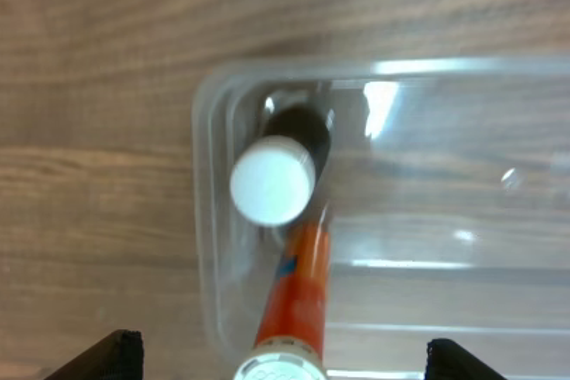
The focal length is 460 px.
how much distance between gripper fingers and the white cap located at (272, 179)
3.0 inches

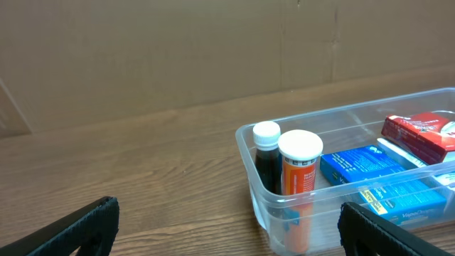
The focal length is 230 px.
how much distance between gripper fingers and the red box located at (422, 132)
11.5 inches

